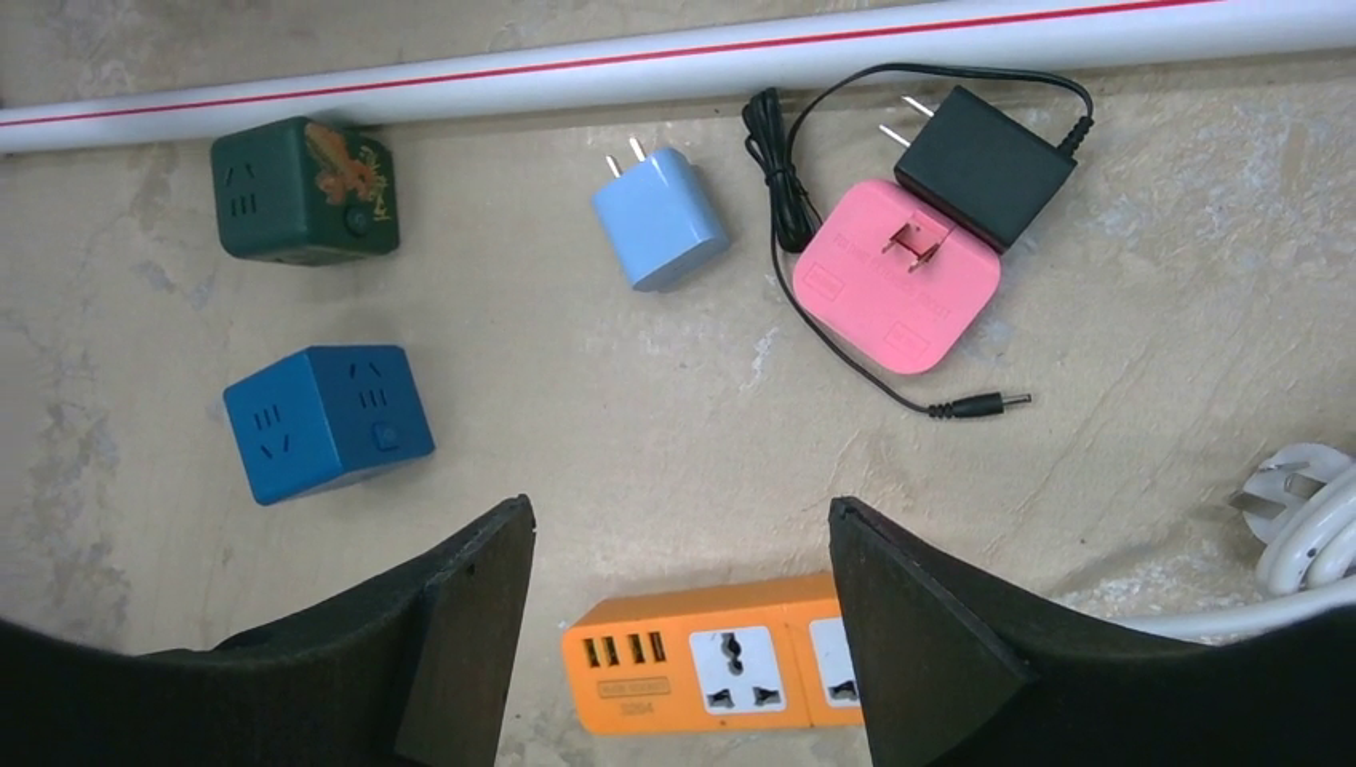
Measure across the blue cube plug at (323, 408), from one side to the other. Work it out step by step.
Actual size ≈ 6.1 cm
Opposite edges: (305, 348), (347, 482)
Apparent size = sqrt((347 - 305)^2 + (482 - 348)^2) = 140 px
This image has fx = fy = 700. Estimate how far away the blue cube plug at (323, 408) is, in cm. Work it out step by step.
Distance from the camera = focal length * actual size / apparent size = 700 * 6.1 / 140 = 30.5 cm
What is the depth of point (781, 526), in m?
0.291
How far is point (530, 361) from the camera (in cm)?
32.9
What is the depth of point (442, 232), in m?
0.342
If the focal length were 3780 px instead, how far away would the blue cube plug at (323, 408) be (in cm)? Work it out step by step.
Distance from the camera = focal length * actual size / apparent size = 3780 * 6.1 / 140 = 164.7 cm
